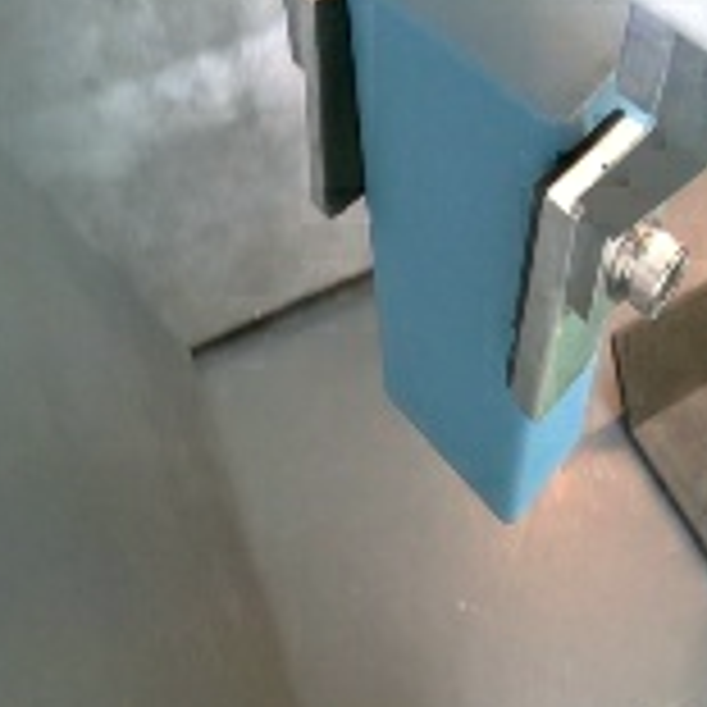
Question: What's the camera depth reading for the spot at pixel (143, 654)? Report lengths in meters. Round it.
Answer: 0.27 metres

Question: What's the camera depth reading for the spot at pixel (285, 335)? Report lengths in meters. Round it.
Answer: 0.44 metres

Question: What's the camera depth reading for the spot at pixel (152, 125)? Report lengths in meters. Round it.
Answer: 0.42 metres

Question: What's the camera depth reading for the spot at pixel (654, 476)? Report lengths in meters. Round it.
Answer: 0.36 metres

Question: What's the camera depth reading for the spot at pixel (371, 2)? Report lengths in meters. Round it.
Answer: 0.14 metres

